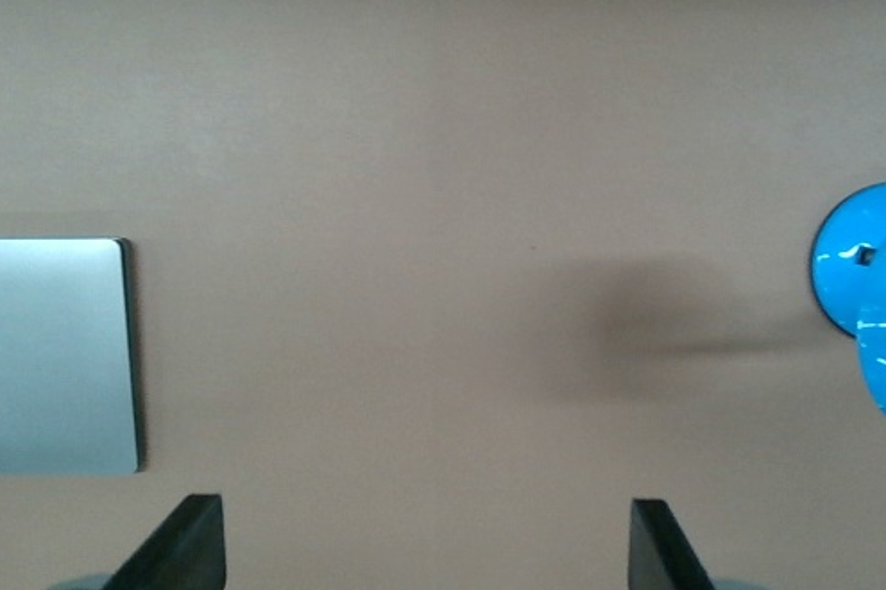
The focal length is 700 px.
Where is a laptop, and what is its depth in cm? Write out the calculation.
Position in the image: (18, 385)
Opposite edges: (21, 240), (21, 472)
Apparent size = 472 - 240 = 232 px
Physical size ≈ 20.9 cm
Distance = focal length * physical size / apparent size = 700 * 20.9 / 232 = 63.1 cm
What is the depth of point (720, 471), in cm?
61.7
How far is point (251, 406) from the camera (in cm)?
61.4
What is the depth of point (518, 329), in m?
0.61
